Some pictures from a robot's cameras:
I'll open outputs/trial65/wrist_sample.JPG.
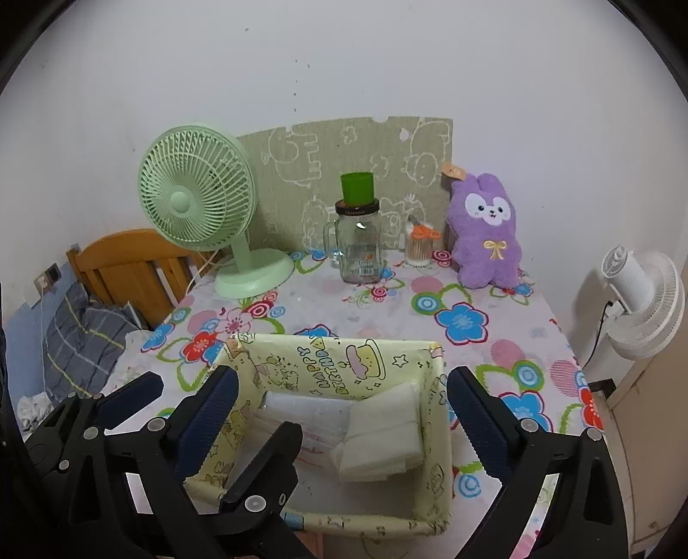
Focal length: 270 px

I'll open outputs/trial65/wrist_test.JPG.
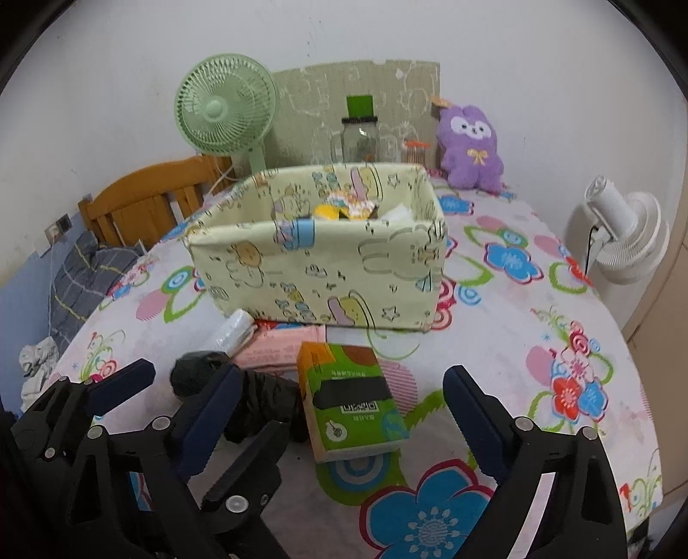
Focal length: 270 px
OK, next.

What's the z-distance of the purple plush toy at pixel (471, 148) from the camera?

0.416 m

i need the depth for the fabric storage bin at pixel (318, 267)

0.179 m

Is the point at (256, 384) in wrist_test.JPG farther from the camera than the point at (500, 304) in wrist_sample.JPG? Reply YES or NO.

NO

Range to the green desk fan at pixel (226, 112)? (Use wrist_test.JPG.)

0.352 m

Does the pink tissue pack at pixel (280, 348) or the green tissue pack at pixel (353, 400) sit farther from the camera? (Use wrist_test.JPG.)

the pink tissue pack

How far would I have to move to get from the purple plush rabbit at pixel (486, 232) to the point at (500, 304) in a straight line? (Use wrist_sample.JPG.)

0.121 m

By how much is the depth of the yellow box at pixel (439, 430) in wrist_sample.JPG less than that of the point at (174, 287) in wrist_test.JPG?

0.146 m

